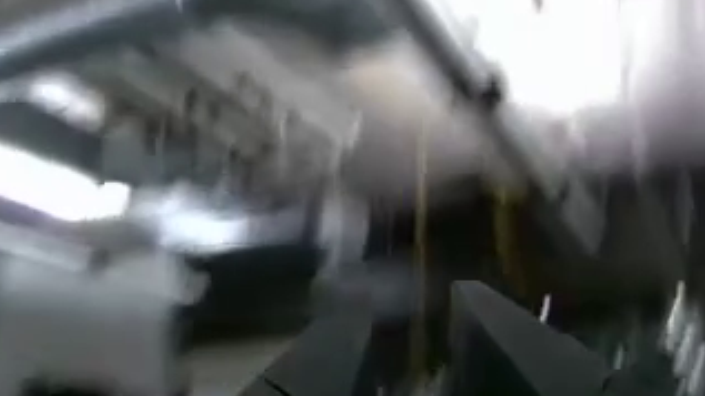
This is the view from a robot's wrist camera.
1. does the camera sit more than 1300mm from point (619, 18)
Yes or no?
yes
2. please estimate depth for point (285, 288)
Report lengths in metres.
Its depth is about 4.336m.
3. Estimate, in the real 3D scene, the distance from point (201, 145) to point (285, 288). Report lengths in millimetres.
My estimate is 1122mm.
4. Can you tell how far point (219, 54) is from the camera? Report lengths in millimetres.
I'd say 3104mm.
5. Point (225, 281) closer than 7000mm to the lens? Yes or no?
yes
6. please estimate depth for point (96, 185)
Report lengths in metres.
Depth: 3.567m.
